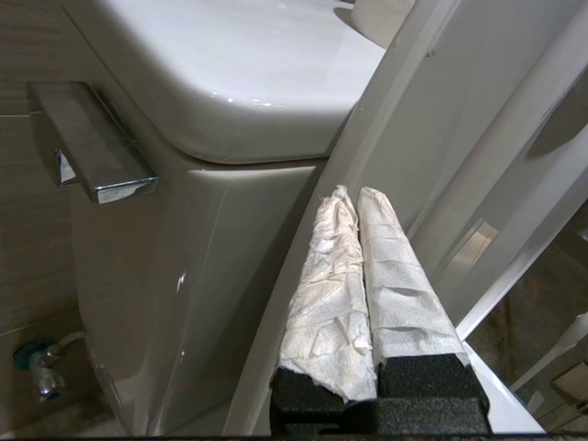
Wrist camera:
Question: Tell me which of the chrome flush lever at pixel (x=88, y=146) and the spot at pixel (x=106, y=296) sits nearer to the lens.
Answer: The chrome flush lever at pixel (x=88, y=146).

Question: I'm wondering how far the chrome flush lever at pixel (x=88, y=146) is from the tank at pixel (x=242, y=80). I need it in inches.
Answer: 2.7 inches.

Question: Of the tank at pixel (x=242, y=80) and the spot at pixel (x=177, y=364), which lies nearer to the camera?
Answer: The tank at pixel (x=242, y=80).

